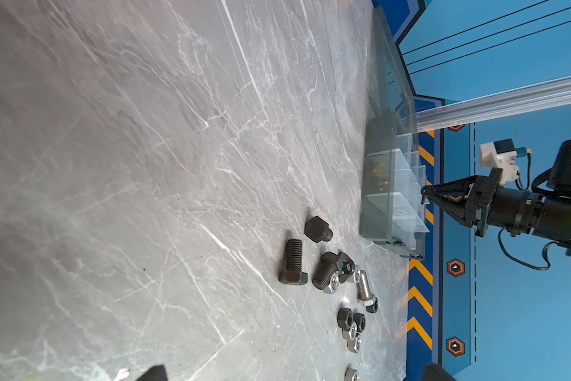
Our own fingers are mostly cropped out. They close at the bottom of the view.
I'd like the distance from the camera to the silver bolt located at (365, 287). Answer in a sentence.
The camera depth at the silver bolt located at (365, 287) is 40.6 centimetres.
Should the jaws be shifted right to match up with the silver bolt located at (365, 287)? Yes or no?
Yes
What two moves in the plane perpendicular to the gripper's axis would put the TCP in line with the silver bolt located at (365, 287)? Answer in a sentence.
Aligning the claw with the silver bolt located at (365, 287) in the gripper frame takes 10.6 centimetres right and 16.9 centimetres down.
